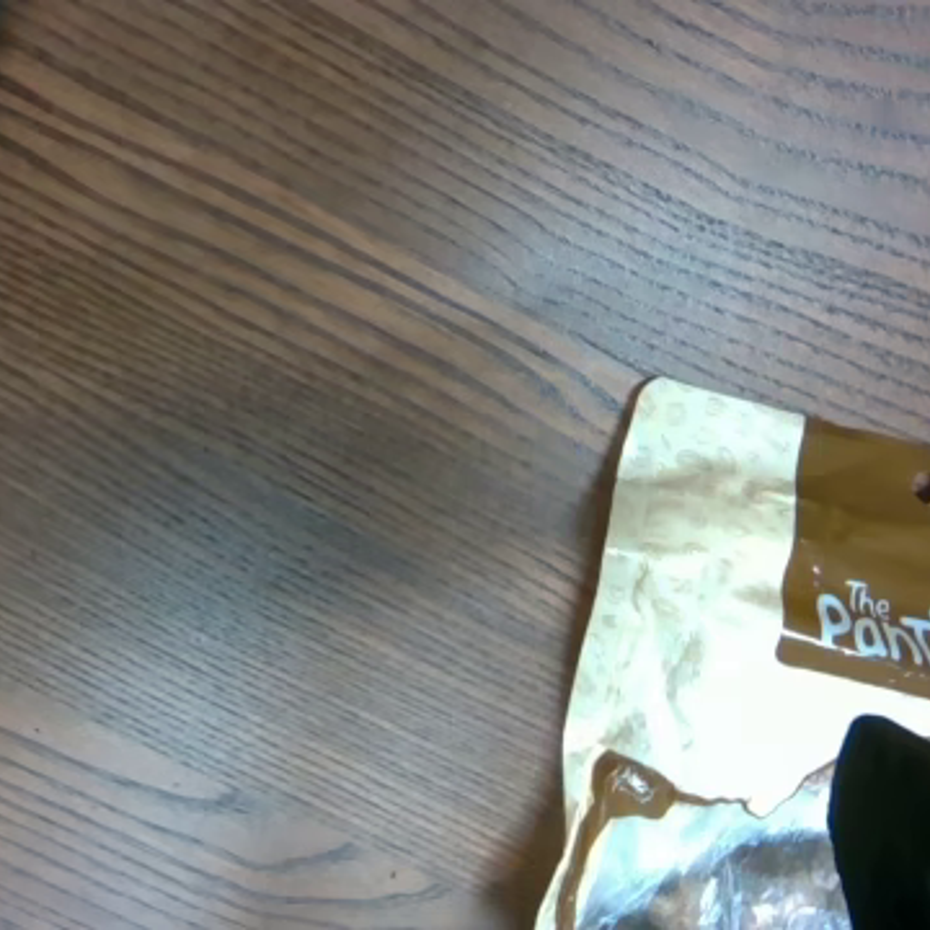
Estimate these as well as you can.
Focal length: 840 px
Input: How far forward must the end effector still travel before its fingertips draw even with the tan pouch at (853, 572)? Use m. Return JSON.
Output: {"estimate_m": 0.103}
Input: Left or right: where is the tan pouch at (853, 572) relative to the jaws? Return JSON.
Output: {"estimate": "right"}
